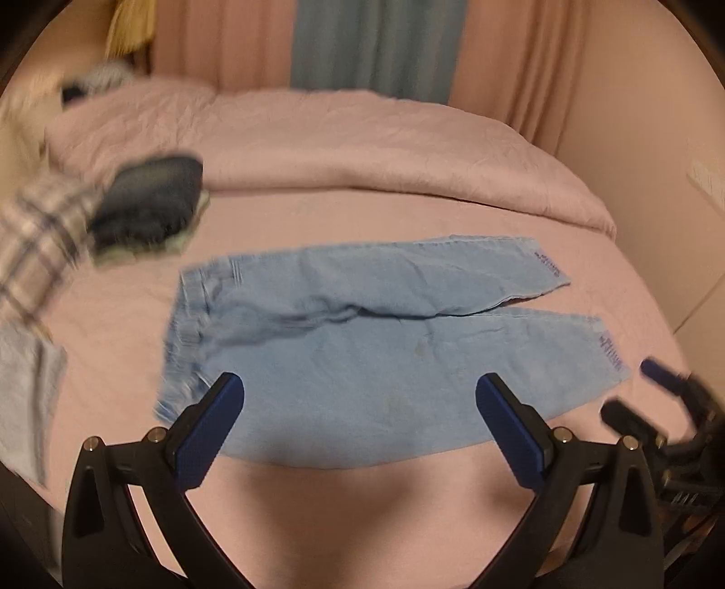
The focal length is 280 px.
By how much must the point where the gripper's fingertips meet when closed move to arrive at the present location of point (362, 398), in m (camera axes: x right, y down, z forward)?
(-0.004, 0.064, 0.129)

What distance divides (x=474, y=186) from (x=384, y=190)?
19.3 centimetres

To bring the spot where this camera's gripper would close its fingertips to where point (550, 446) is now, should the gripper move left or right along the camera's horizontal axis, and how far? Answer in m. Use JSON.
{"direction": "right", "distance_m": 0.055}

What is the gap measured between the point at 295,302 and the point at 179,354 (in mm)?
146

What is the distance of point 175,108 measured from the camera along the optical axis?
1.842 ft

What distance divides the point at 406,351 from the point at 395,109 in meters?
0.914

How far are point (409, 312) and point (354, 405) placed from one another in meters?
0.131

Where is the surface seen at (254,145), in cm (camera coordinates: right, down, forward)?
(-23.9, -32.5, 50.4)

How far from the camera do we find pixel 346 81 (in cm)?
85.7

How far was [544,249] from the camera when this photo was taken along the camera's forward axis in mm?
494

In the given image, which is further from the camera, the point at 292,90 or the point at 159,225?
the point at 292,90

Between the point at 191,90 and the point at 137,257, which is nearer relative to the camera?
the point at 137,257

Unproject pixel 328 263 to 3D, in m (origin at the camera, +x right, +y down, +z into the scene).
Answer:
(-0.051, -0.044, 0.373)

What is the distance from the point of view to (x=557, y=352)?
1.052 feet

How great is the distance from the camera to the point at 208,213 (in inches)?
17.36

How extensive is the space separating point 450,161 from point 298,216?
13.44 inches

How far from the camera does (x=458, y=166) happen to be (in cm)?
52.8

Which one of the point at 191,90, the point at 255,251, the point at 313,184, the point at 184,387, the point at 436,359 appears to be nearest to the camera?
the point at 184,387

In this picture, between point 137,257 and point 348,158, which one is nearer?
point 137,257

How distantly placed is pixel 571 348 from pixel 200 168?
0.690 m

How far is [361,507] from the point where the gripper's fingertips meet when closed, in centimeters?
15.4

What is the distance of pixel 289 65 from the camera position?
784mm

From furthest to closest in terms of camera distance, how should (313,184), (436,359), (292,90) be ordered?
(292,90), (313,184), (436,359)

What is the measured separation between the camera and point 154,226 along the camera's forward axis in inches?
12.55

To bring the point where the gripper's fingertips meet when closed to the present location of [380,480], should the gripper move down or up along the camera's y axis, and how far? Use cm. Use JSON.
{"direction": "down", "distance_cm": 12.6}

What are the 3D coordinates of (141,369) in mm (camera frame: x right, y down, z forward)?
(-255, 82, 234)

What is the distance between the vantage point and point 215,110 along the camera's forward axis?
2.265 ft
